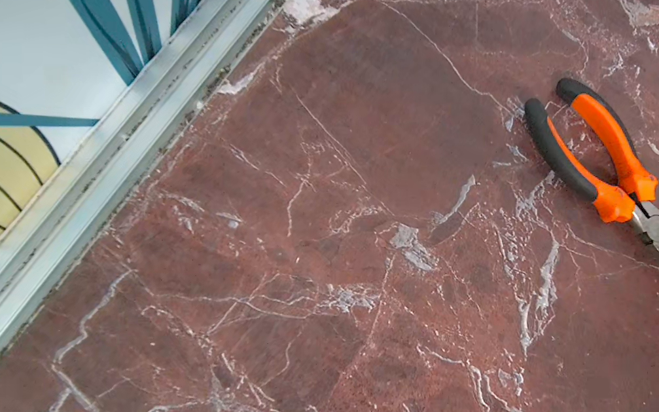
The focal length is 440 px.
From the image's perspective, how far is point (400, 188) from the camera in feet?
0.865

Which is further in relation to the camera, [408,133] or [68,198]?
[68,198]

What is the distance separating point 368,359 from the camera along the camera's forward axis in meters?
0.241

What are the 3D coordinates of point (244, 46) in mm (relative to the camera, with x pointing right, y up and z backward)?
(-46, 87, -293)

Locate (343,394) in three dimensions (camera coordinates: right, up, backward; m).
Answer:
(0.009, -0.097, -0.238)

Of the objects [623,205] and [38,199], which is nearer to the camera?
[623,205]

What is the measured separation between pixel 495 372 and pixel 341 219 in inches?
4.79

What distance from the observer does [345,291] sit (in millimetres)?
251

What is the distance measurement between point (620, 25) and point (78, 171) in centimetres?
37.3

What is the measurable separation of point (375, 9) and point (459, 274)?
0.167 metres

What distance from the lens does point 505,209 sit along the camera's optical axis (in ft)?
0.840

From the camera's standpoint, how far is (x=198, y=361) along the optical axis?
0.249 metres

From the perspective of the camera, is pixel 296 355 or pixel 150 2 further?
pixel 150 2

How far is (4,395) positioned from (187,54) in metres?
0.210

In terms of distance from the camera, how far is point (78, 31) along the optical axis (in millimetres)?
290

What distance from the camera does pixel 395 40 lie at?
287mm

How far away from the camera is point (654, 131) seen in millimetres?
261
